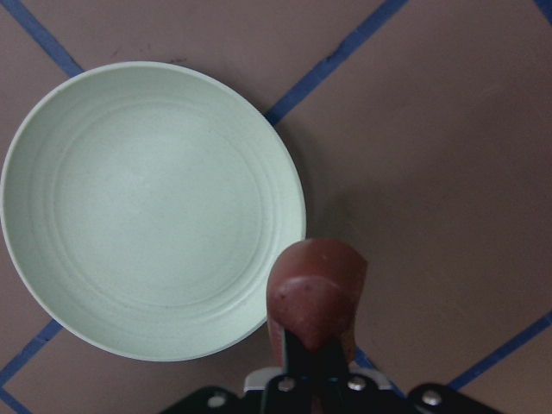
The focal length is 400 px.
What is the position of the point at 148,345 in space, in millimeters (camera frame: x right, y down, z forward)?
(-92, 98, 280)

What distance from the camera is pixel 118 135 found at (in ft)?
0.846

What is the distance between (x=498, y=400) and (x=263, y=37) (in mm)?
307

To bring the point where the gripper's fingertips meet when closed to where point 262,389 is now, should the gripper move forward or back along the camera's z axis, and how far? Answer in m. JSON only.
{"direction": "back", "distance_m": 0.040}

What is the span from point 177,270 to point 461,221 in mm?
197

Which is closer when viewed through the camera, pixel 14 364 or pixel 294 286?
pixel 294 286

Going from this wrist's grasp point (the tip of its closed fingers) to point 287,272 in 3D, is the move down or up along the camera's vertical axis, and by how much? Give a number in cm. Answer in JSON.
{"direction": "up", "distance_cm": 3.5}

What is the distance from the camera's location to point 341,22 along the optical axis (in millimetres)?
238

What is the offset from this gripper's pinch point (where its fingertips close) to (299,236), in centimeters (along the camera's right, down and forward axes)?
(0.1, -3.8, 10.1)

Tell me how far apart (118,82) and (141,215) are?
8.7cm

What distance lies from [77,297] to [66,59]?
0.158 meters

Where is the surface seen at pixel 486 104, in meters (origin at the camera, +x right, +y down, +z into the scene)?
(0.127, -0.062, 0.245)

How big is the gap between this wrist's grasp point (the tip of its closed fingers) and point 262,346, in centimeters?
14.5

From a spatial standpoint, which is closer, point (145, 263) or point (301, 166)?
point (301, 166)

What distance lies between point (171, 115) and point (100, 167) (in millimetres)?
60

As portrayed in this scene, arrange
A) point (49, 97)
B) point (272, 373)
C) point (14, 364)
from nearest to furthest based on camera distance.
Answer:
point (272, 373), point (49, 97), point (14, 364)

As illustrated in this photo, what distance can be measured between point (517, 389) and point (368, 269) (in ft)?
0.484

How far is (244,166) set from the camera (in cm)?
26.0

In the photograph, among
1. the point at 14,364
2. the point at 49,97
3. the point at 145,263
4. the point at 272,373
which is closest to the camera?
the point at 272,373

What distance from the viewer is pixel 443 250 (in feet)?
0.888

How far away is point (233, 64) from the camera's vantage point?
0.811ft

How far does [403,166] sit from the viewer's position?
10.15 inches

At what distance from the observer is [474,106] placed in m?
0.246

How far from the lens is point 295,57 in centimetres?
24.4

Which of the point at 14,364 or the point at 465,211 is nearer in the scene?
the point at 465,211

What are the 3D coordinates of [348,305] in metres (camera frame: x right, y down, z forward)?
(0.024, 0.034, 0.136)

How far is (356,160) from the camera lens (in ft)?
0.847
